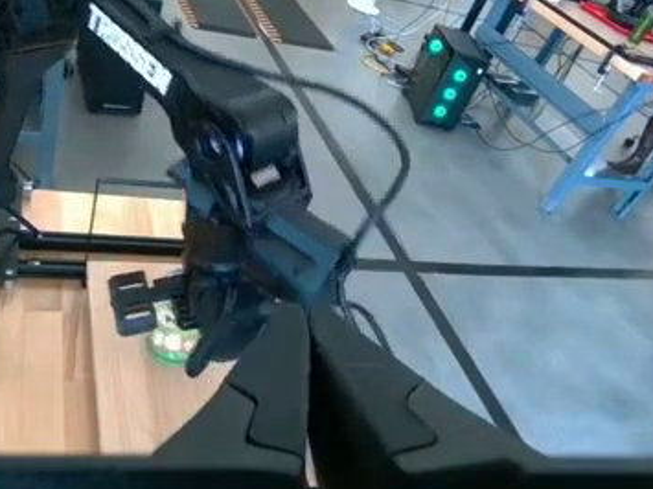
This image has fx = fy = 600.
The depth at pixel column 609, row 410 is 7.9 ft.
The camera is separated from pixel column 622, row 420 by 7.8 ft.
The distance from the camera to pixel column 523, row 151 is 13.6 ft.
Seen from the camera, pixel column 378, row 236 lies at a depth of 9.1 ft.
Of pixel column 74, row 124 and pixel column 595, row 2, the shallower in depth is pixel column 74, row 124.
The z-distance from the camera to pixel column 547, row 96 is 11.9 ft.
